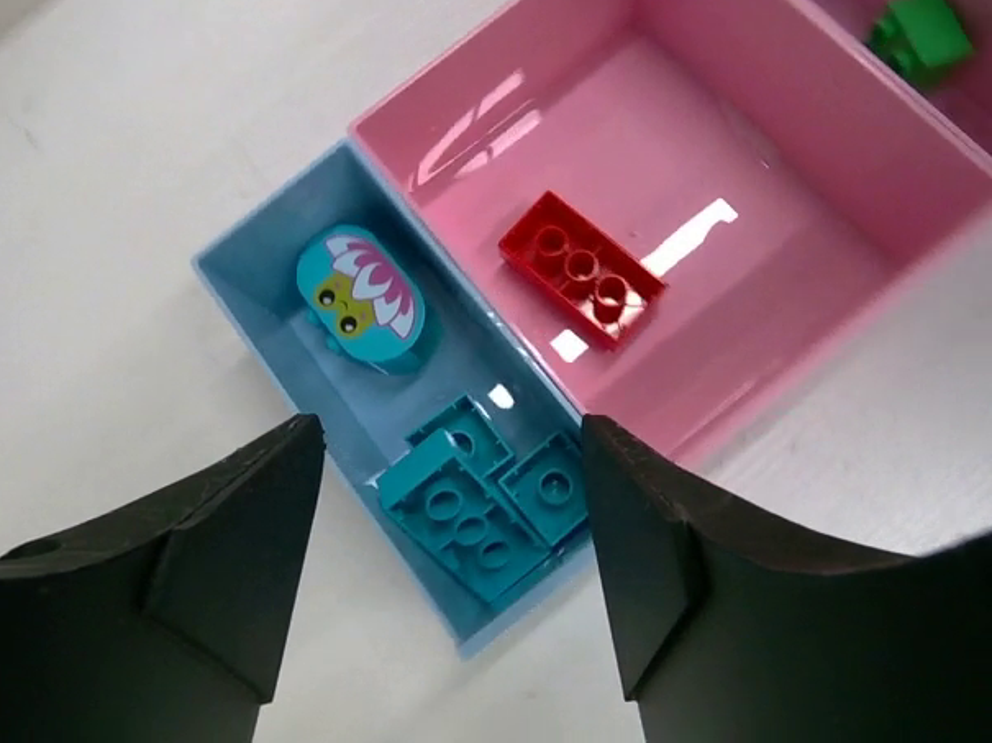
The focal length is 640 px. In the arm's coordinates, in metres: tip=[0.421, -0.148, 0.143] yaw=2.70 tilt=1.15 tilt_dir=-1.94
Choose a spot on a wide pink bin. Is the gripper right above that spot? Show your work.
Wide pink bin: pixel (684, 95)
Where the gripper would land: (498, 466)
Error right in the image ≈ 0.086 m
Error up in the image ≈ 0.165 m
Image right, in the arm's axes = (cos(yaw), sin(yaw)) = (cos(2.70), sin(2.70)) = (-0.904, 0.427)
Image up, in the arm's axes = (-sin(yaw), cos(yaw)) = (-0.427, -0.904)
Move = error right × image right + error up × image up = 0.086 × (-0.904, 0.427) + 0.165 × (-0.427, -0.904) = (-0.148, -0.112) m
Goal = tip + move = (0.421, -0.148) + (-0.148, -0.112) = (0.273, -0.260) m
Distance to move = √((-0.148)² + (-0.112)²) = 0.186 m
Lined up (within 0.02 m)? 0.186 ≥ 0.02, so no
